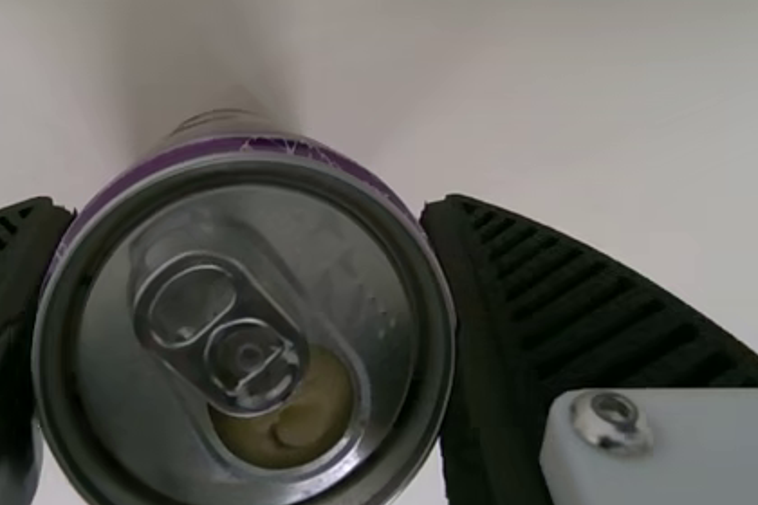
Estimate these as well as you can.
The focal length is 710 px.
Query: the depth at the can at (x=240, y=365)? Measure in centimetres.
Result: Somewhere near 9.3 cm.
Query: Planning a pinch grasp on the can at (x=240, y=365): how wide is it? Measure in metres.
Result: Best guess: 0.058 m.
